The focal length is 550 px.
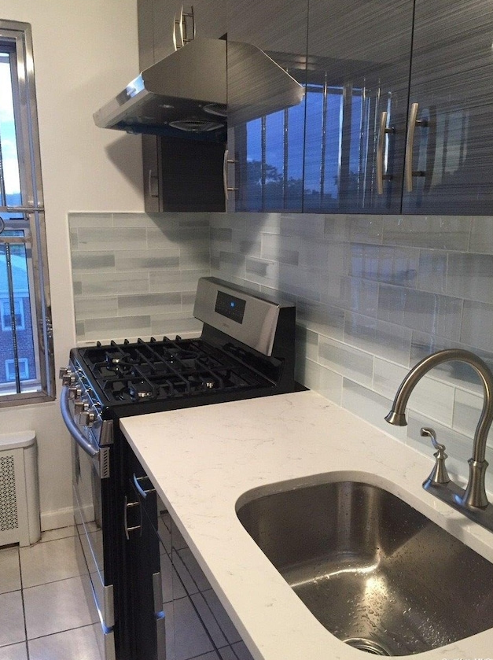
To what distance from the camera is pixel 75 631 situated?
2024 millimetres

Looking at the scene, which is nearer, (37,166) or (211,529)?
(211,529)

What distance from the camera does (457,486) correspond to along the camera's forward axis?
1.20 m

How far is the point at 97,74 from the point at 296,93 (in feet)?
4.56

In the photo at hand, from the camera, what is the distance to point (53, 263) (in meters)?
2.42

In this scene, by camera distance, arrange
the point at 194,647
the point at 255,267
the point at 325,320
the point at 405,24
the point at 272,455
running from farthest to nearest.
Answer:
the point at 255,267, the point at 325,320, the point at 272,455, the point at 194,647, the point at 405,24

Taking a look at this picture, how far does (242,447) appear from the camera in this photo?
143 centimetres

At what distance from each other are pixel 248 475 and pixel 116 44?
197cm

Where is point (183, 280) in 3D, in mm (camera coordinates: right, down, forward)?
(-302, -238, 2648)

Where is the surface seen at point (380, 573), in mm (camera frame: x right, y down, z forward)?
(311, 568, 1286)

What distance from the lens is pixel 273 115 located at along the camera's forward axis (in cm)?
141

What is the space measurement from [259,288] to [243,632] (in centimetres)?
153

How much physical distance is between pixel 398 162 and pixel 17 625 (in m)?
2.09

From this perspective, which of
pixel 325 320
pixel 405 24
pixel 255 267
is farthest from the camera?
pixel 255 267

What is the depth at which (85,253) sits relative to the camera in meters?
2.44

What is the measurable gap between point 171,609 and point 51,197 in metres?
1.75

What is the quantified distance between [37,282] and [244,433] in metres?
1.40

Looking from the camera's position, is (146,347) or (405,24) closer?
(405,24)

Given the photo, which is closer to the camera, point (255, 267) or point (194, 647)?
point (194, 647)

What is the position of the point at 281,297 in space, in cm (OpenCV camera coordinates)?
(13, -12, 208)

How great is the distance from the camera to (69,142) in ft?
7.73

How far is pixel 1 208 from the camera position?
2.38 m

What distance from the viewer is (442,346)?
4.32 feet
